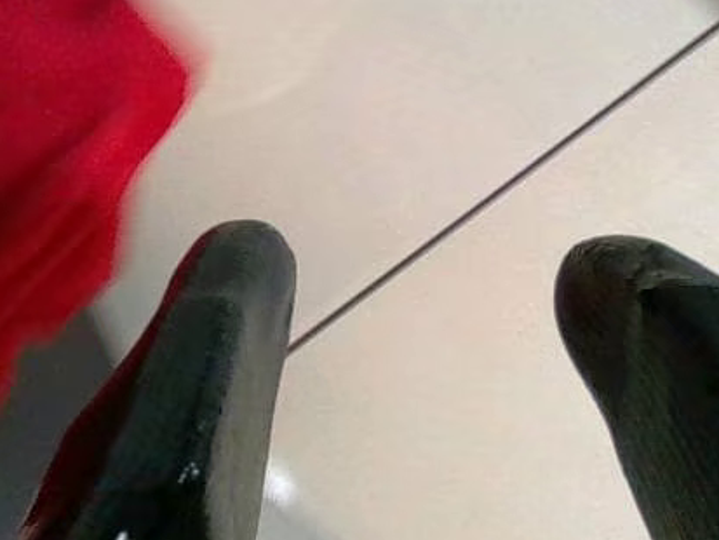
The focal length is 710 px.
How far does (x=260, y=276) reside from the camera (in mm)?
81

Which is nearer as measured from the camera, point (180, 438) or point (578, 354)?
point (180, 438)

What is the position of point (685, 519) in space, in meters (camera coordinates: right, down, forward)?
(0.032, 0.024, 0.070)

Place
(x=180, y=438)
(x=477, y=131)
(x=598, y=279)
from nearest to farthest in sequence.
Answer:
1. (x=180, y=438)
2. (x=598, y=279)
3. (x=477, y=131)

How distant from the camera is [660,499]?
7.5 cm

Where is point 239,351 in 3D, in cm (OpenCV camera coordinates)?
(-1.1, 0.7, 6.7)

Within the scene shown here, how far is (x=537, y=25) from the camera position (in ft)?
1.125

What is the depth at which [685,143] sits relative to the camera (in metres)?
0.344

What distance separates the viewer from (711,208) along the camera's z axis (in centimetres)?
35.6

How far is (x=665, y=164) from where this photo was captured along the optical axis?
1.165ft

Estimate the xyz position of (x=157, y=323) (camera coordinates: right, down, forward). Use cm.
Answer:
(-2.0, 0.5, 7.1)

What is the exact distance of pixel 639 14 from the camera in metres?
0.317

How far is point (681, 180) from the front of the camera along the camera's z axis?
356 mm

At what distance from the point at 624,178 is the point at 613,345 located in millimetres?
316

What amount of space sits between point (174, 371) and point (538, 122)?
0.348 meters

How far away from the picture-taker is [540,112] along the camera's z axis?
37.5 cm

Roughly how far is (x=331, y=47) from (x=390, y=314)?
0.219 metres

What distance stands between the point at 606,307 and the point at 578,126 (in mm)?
309

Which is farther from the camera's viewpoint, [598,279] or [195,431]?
[598,279]

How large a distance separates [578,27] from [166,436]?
0.329 metres

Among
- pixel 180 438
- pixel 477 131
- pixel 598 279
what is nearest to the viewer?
pixel 180 438

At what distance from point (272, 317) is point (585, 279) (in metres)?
0.040

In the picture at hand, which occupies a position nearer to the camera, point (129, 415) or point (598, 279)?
point (129, 415)
